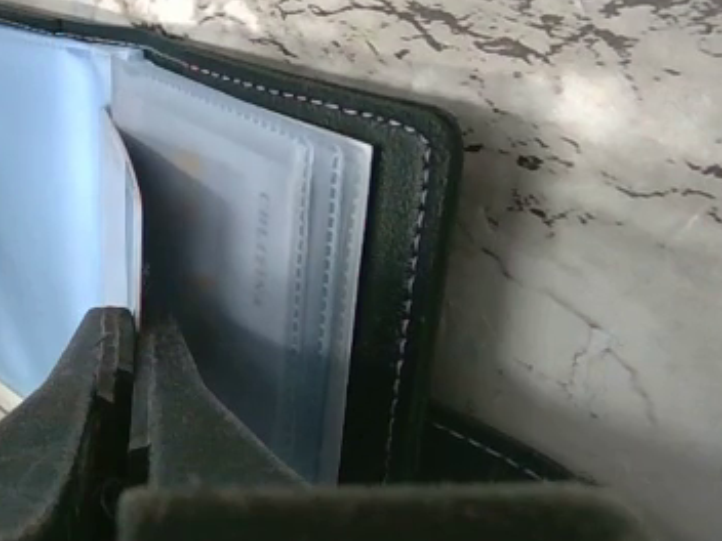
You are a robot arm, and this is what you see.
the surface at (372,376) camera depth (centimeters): 13
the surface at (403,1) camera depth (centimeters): 12
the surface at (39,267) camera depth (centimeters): 20
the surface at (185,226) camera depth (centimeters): 15
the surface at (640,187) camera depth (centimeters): 11
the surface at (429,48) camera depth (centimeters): 12
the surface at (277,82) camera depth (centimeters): 14
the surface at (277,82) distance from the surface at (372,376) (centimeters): 5
